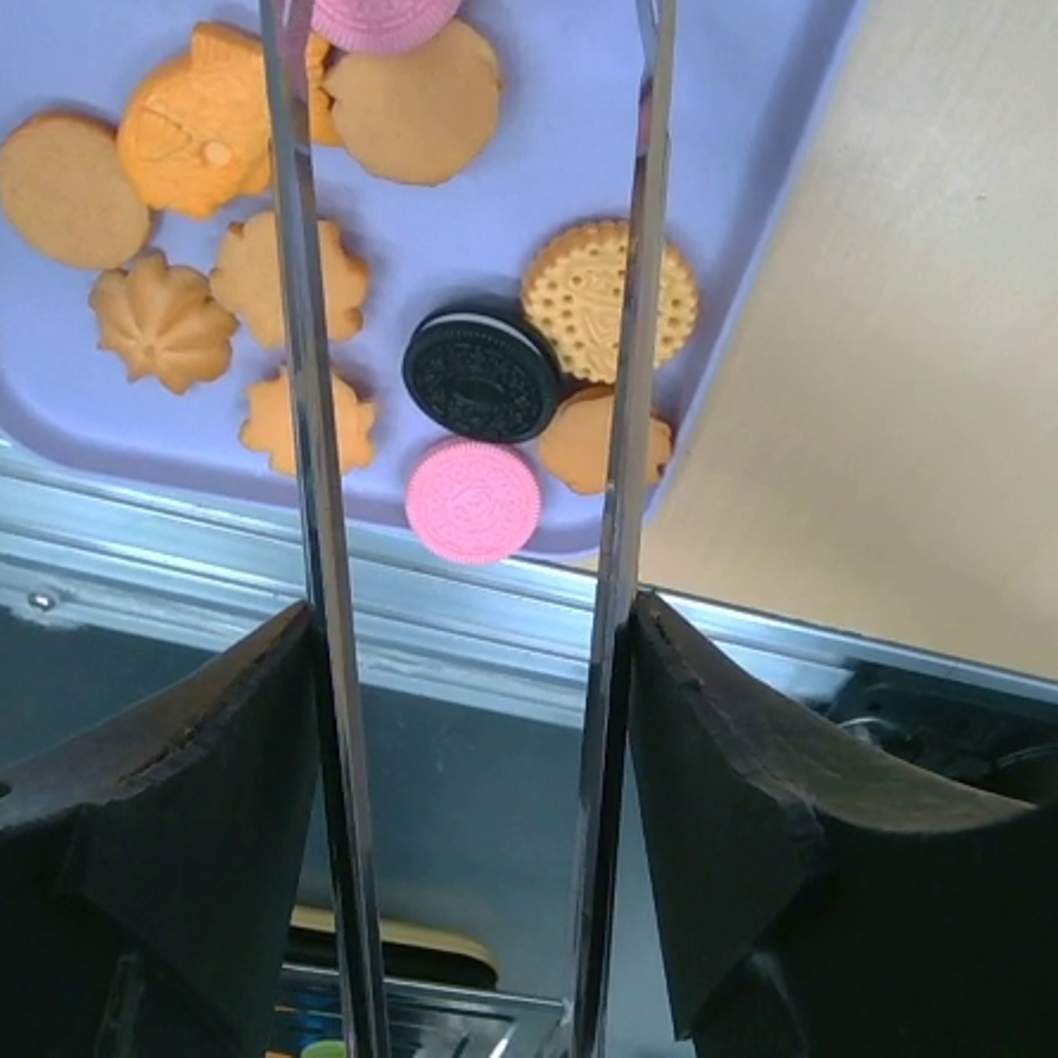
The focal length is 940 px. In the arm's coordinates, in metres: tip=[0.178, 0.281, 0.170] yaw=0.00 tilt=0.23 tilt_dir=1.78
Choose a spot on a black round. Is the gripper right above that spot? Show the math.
Black round: pixel (482, 371)
Going straight down, the gripper lands at: (513, 258)
Error right in the picture ≈ -0.008 m
Error up in the picture ≈ -0.026 m
Picture right, in the arm's axes = (cos(yaw), sin(yaw)) = (cos(0.00), sin(0.00)) = (1.000, 0.000)
Picture up, in the arm's axes = (-sin(yaw), cos(yaw)) = (0.000, 1.000)
Move = error right × picture right + error up × picture up = -0.008 × (1.000, 0.000) + (-0.026) × (0.000, 1.000) = (-0.008, -0.026) m
Target = tip + move = (0.178, 0.281) + (-0.008, -0.026) = (0.170, 0.255) m
Length of the move = √((-0.008)² + (-0.026)²) = 0.027 m
Lined up (within 0.02 m)? 0.027 ≥ 0.02, so no
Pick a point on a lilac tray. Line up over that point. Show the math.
Lilac tray: pixel (13, 15)
Going straight down, the gripper lands at: (513, 258)
Error right in the picture ≈ -0.122 m
Error up in the picture ≈ 0.063 m
Picture right, in the arm's axes = (cos(yaw), sin(yaw)) = (cos(0.00), sin(0.00)) = (1.000, 0.000)
Picture up, in the arm's axes = (-sin(yaw), cos(yaw)) = (0.000, 1.000)
Move = error right × picture right + error up × picture up = -0.122 × (1.000, 0.000) + 0.063 × (0.000, 1.000) = (-0.122, 0.063) m
Target = tip + move = (0.178, 0.281) + (-0.122, 0.063) = (0.056, 0.344) m
Length of the move = √((-0.122)² + 0.063²) = 0.137 m
Already lined up (within 0.02 m)? 0.137 ≥ 0.02, so no
